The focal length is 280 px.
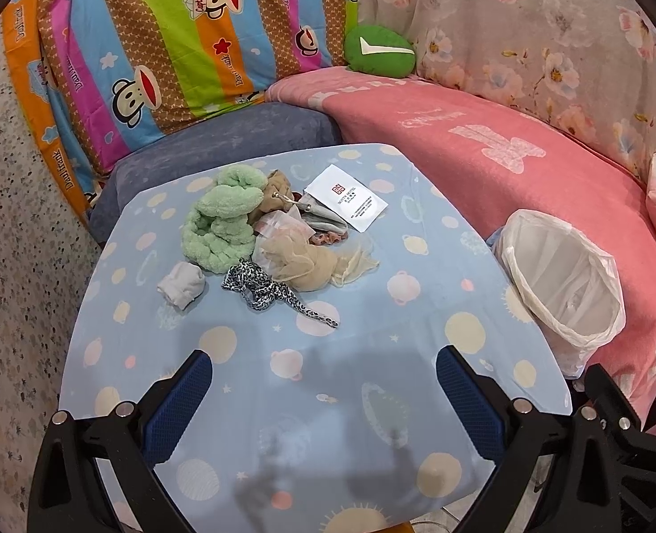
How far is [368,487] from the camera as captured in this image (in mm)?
186

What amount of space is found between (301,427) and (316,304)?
0.469ft

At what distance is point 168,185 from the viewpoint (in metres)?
0.556

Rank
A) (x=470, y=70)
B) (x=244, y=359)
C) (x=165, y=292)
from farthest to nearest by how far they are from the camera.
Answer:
(x=470, y=70) > (x=165, y=292) > (x=244, y=359)

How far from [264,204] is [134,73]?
831 mm

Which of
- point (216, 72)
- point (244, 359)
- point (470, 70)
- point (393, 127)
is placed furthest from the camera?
point (470, 70)

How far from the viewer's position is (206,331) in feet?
0.988

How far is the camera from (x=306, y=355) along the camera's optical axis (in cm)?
27.9

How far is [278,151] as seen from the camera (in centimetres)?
77.1

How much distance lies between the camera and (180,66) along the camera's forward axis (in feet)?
2.184

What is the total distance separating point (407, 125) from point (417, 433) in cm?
64.6

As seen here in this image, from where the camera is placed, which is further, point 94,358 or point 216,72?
point 216,72

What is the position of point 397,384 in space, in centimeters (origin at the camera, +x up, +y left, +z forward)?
(-11.8, -7.0, 25.2)

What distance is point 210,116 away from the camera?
0.907 metres

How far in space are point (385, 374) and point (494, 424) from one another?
0.683 feet

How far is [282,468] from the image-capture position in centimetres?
20.1

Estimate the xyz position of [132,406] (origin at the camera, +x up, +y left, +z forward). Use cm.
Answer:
(-4.4, 6.1, 6.2)

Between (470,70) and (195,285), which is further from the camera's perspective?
(470,70)

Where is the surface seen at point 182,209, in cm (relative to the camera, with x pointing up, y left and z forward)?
(11.2, 28.5, 47.8)

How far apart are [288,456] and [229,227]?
27.8cm

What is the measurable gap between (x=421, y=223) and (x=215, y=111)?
3.132 ft

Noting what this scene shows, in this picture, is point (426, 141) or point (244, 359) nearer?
point (244, 359)

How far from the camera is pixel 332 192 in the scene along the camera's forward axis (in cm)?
40.9
